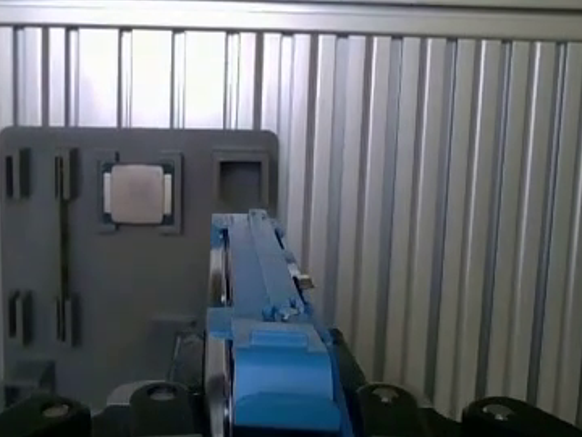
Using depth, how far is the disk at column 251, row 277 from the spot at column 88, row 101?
0.326 meters

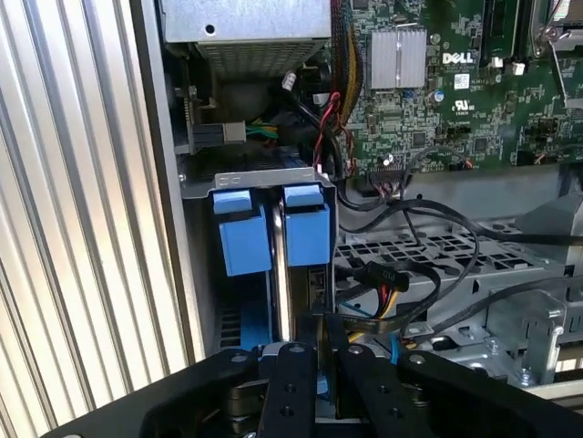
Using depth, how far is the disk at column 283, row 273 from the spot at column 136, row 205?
0.196 meters

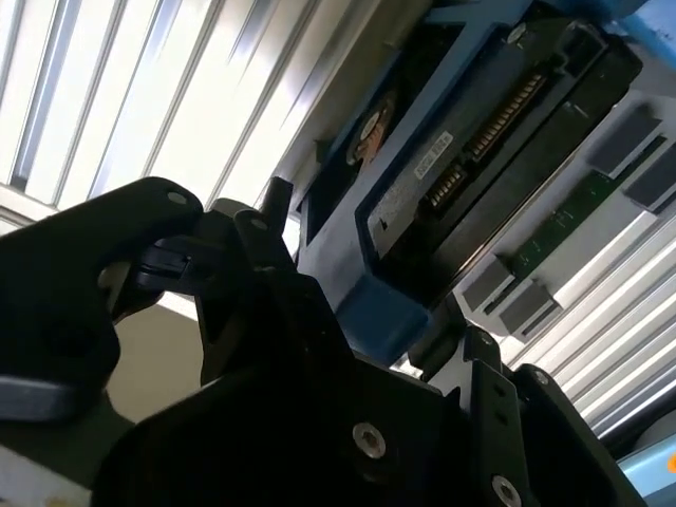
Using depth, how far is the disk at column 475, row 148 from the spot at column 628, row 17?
0.034 meters

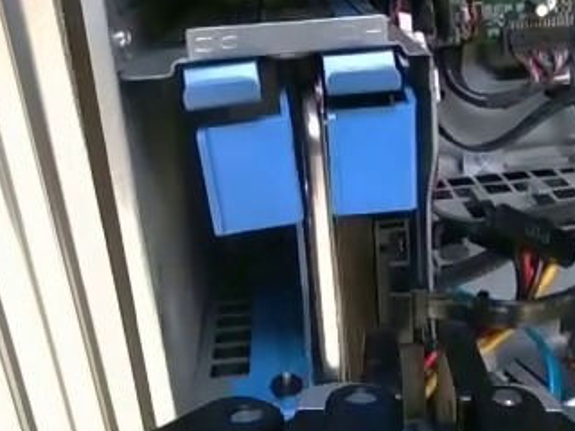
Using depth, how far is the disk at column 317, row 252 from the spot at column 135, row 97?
0.060 meters

